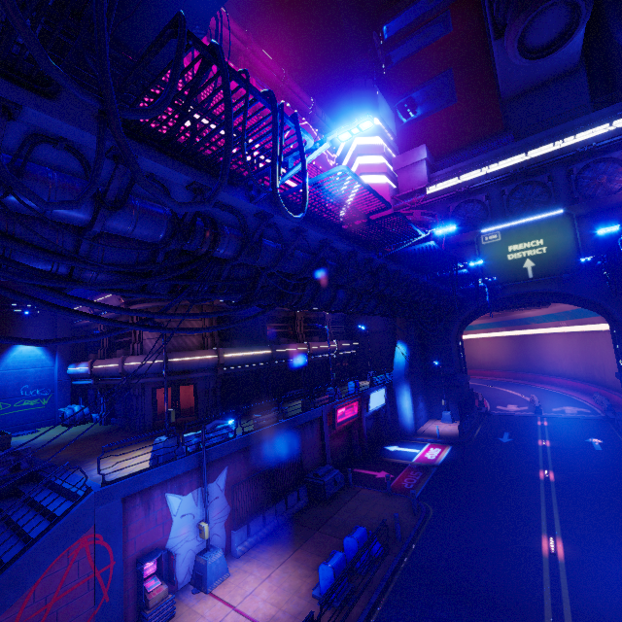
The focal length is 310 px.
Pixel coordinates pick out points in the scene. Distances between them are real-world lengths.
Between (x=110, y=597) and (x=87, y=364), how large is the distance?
17.2 m

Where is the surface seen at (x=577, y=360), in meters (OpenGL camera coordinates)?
(34.42, -6.33, -40.12)

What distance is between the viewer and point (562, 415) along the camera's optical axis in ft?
99.9

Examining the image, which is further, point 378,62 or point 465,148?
point 378,62

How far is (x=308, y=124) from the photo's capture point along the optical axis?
32.5 metres

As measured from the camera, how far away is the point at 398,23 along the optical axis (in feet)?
155

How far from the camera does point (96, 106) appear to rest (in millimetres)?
2766

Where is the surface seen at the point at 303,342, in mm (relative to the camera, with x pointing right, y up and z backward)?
(-677, -2936, -28906)

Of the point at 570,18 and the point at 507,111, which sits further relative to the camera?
the point at 507,111

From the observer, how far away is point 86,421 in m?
23.6

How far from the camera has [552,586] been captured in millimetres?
10531

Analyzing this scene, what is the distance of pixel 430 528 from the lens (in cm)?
1434

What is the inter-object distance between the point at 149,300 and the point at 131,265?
14264 millimetres

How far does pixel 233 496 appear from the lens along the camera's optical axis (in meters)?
13.5

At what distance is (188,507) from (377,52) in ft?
164

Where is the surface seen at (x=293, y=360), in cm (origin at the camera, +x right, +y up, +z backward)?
(-149, -430, -2727)

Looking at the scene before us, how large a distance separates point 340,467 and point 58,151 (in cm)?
2295

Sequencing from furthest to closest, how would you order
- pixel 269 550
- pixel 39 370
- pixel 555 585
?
pixel 39 370 → pixel 269 550 → pixel 555 585

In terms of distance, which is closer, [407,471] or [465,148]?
[407,471]

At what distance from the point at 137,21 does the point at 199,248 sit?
8.16 meters

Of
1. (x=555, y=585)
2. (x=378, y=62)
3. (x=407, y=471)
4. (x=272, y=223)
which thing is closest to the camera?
(x=272, y=223)

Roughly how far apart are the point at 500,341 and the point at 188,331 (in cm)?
6263

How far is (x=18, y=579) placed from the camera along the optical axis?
26.7ft
